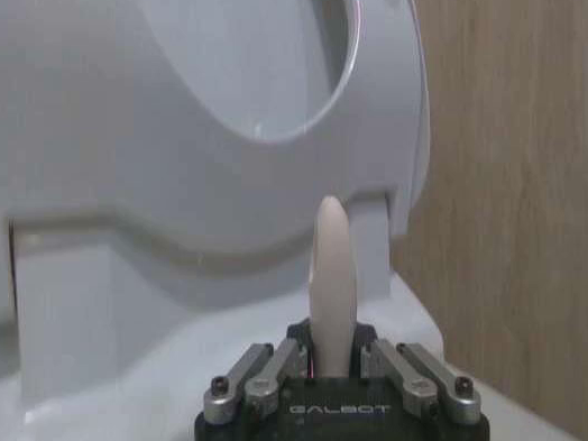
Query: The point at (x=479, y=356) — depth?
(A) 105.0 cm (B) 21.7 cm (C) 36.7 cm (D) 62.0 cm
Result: D
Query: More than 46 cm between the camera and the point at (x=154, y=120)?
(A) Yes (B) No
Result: B
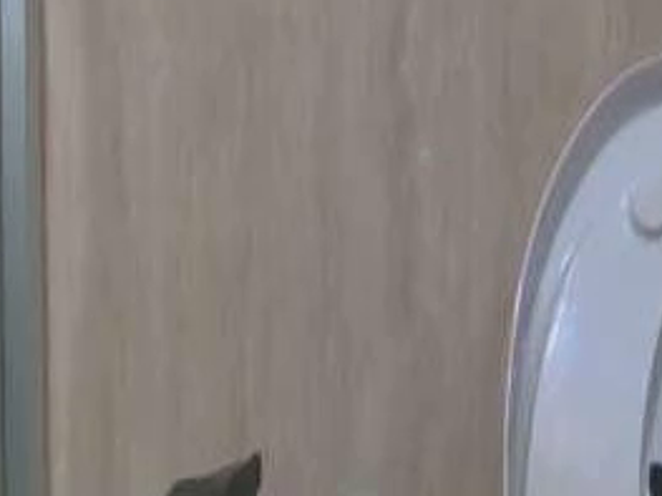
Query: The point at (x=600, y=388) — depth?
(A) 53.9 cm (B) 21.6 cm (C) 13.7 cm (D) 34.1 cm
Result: A
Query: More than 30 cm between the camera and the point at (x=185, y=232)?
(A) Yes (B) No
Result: A
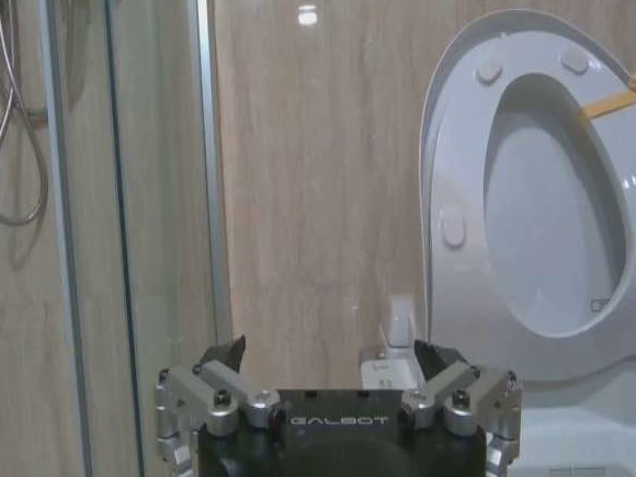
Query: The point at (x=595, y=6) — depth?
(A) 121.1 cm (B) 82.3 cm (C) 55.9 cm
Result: B
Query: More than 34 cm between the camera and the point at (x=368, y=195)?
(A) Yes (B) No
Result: A
